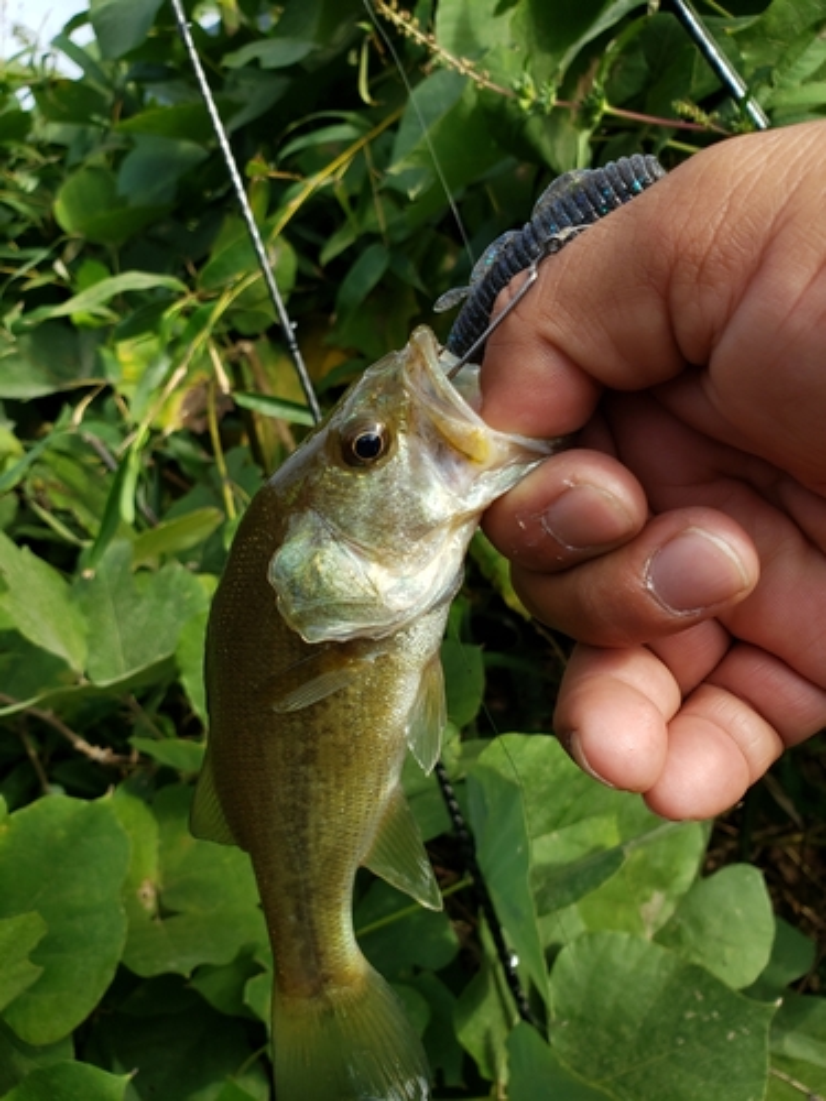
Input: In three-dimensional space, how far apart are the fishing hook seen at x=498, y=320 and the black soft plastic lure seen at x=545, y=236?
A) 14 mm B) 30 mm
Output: A) 14 mm
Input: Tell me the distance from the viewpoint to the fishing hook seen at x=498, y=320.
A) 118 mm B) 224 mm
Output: B) 224 mm
